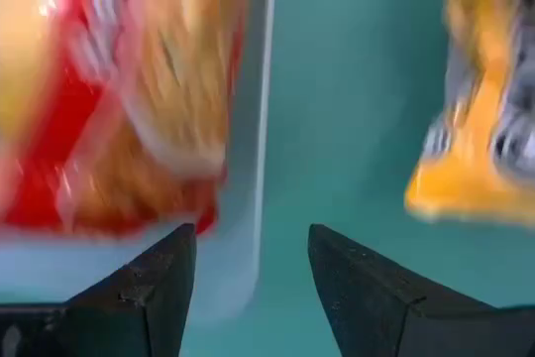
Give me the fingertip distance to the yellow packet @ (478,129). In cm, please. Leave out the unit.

7.7

